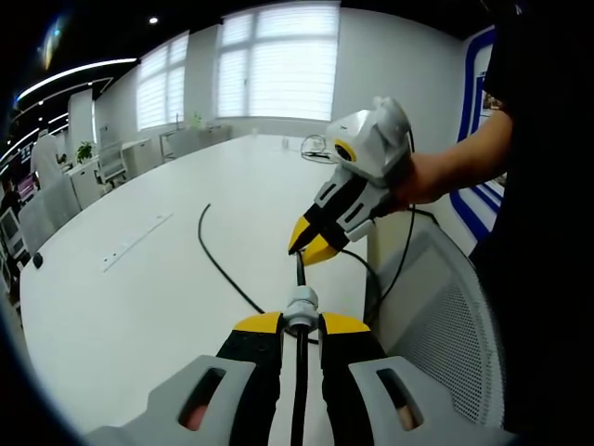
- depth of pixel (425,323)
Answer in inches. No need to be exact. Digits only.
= 9
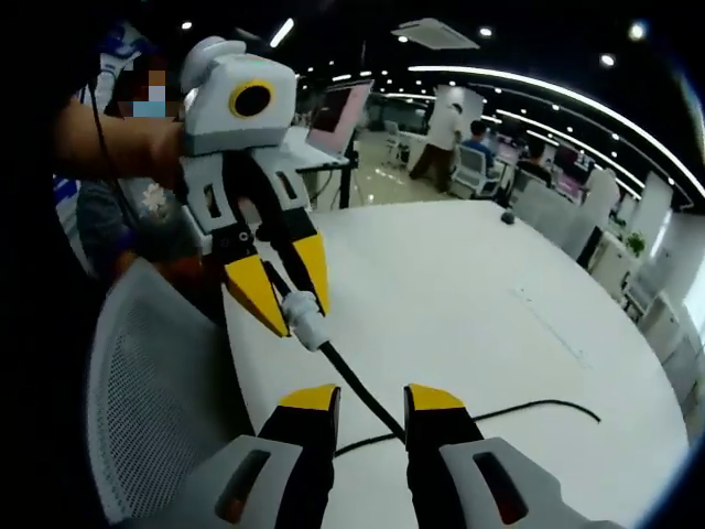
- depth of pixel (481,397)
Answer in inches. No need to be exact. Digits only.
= 11
